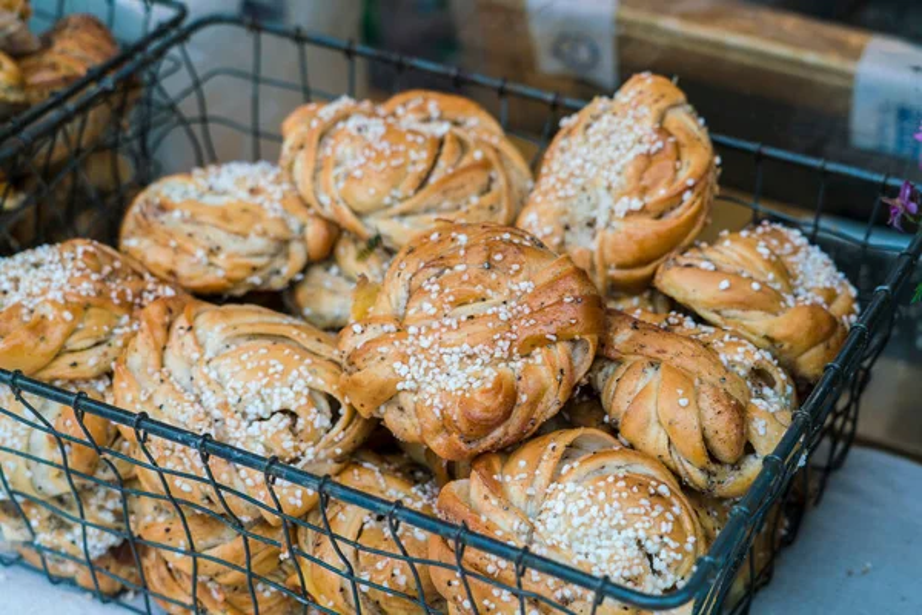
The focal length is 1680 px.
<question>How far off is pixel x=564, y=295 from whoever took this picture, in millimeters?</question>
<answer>Close to 658 millimeters.</answer>
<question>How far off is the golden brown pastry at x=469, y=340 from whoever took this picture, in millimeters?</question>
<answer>Close to 653 millimeters.</answer>
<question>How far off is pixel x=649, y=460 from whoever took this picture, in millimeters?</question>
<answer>Close to 647 millimeters.</answer>
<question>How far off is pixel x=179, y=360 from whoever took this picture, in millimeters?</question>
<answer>Close to 706 millimeters.</answer>
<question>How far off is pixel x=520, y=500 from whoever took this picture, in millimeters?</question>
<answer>Close to 638 millimeters.</answer>
